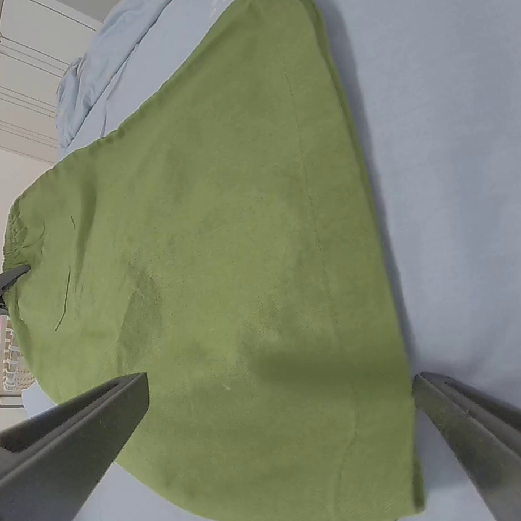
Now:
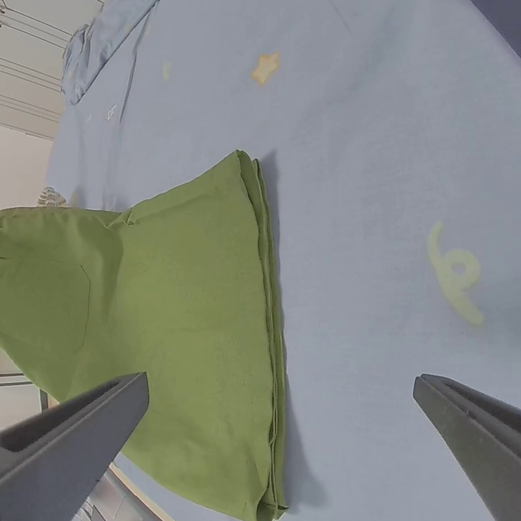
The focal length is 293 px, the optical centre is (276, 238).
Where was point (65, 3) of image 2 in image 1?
[61, 33]
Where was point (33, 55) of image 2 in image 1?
[33, 84]
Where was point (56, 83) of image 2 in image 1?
[58, 112]
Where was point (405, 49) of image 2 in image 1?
[501, 336]
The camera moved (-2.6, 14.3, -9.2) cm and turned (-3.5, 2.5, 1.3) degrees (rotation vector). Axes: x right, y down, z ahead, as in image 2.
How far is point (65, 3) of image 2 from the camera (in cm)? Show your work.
Same point in image 1: (61, 33)
Lens distortion: too large to triangulate
Depth ≈ 89.0 cm
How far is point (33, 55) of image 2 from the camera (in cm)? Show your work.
Same point in image 1: (33, 84)
Lens distortion: too large to triangulate
Depth ≈ 112.2 cm
